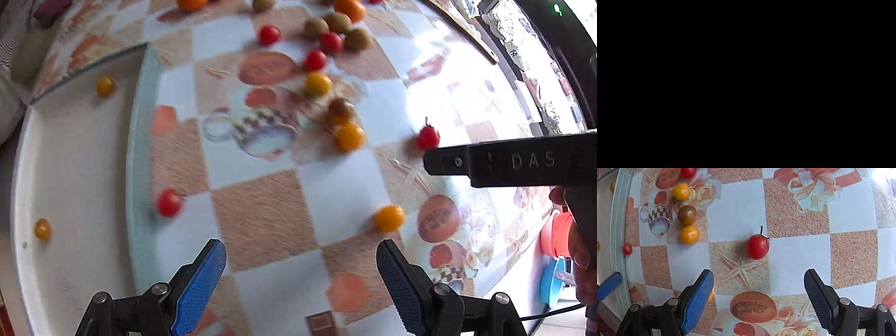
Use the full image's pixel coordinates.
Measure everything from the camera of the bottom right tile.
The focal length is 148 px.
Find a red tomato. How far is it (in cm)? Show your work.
Pixel: (757, 246)
Opposite edges: (751, 237), (767, 252)
Span in the image = √((767 − 751)² + (252 − 237)²) = 22 px
Physical span ≈ 2.1 cm
Depth = focal length × physical span / span in the image = 148 × 2.1 / 22 = 14.1 cm
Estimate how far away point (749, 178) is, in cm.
15.1
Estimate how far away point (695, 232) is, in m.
0.148
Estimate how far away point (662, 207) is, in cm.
16.7
